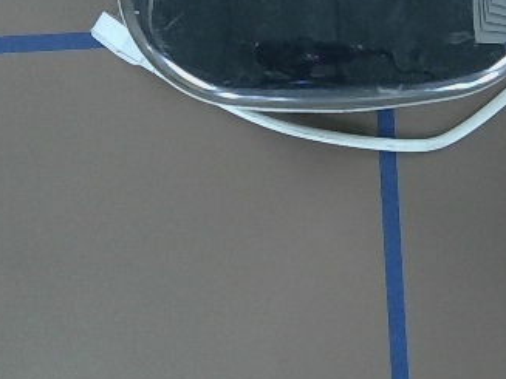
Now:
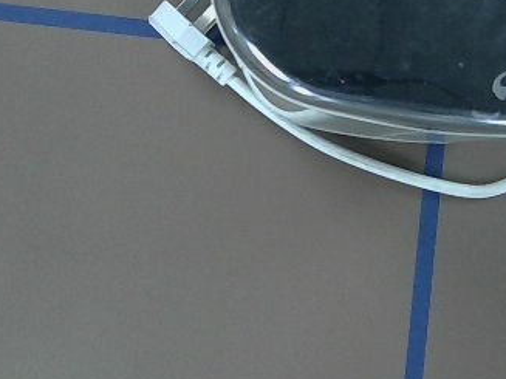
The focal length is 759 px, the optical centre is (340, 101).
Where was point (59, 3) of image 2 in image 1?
[4, 30]
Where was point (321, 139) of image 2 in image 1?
[273, 120]
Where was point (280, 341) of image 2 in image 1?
[268, 313]
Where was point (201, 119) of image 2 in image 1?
[159, 119]
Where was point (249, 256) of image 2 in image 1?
[226, 239]
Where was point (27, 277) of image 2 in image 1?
[20, 293]
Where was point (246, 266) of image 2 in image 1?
[225, 250]
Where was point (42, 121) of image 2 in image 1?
[8, 145]
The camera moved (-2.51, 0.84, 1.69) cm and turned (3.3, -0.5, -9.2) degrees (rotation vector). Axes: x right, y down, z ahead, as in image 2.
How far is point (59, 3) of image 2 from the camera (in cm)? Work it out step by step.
Same point in image 1: (4, 30)
Lens distortion: small
Without the rotation = (4, 30) rotated by (-3.3, 0.5, 9.2) degrees = (26, 22)
Shift in x = 26 − 59 = -33 px
Pixels from centre = 26 − 340 = -314 px
Depth = (focal length × move right − pixels from centre × move ahead) / shift = (759 × (-2.51) − (-314) × 1.69) / (-33) = (-1905.09 − (-530.66)) / (-33) = -1374.43 / (-33) = 41.6 cm
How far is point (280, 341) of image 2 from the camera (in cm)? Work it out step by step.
Same point in image 1: (268, 313)
Lens distortion: small
Without the rotation = (268, 313) rotated by (-3.3, 0.5, 9.2) degrees = (236, 346)
Shift in x = 236 − 280 = -44 px
Pixels from centre = 236 − 340 = -104 px
Depth = (focal length × move right − pixels from centre × move ahead) / shift = (759 × (-2.51) − (-104) × 1.69) / (-44) = (-1905.09 − (-175.76)) / (-44) = -1729.33 / (-44) = 39.3 cm
